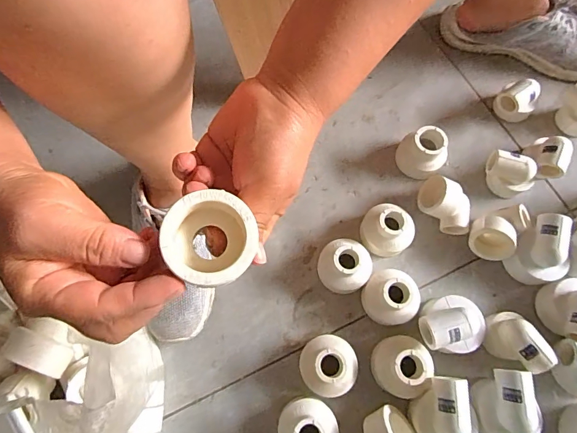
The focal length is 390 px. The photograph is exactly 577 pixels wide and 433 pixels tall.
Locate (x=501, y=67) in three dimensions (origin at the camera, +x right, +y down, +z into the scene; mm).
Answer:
(331, -234, 610)

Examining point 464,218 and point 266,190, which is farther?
point 464,218

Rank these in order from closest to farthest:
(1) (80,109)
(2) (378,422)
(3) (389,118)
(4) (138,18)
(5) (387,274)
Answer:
(4) (138,18)
(1) (80,109)
(2) (378,422)
(5) (387,274)
(3) (389,118)

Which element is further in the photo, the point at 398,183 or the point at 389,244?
the point at 398,183

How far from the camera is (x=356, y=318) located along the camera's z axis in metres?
0.495

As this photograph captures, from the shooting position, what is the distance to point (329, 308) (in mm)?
498

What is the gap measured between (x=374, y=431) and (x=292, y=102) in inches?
13.94

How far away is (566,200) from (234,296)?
0.472 m

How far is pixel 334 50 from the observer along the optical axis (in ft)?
0.750

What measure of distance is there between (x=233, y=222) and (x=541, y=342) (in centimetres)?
39.6

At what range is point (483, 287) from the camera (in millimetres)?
516

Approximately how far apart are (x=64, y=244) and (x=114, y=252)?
0.077 ft

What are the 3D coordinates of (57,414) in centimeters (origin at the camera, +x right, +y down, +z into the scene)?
(-17.6, 14.9, 30.3)

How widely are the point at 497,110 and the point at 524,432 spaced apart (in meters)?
0.407

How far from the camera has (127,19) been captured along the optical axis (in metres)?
0.198

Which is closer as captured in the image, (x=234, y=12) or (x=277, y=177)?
(x=277, y=177)

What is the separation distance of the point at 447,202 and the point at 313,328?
224 millimetres

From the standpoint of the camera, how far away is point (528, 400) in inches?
16.54

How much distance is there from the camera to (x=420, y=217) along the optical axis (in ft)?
1.721

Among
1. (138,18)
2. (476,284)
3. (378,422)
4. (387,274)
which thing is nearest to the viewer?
(138,18)

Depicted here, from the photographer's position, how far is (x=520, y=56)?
59.1 centimetres

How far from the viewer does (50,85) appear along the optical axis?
0.231m

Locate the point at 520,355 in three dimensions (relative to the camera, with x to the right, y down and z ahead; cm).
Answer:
(25.1, 14.8, 44.4)
